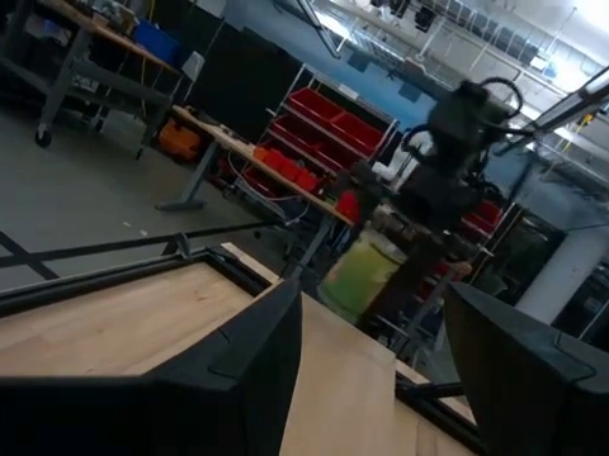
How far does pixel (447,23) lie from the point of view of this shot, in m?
roughly 4.185 metres
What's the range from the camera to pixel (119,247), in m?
roughly 2.521 metres
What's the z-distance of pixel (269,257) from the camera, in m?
roughly 3.632 metres
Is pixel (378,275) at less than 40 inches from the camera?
yes
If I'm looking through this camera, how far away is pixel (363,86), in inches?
roughly 190.6 inches
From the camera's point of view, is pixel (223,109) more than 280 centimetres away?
yes
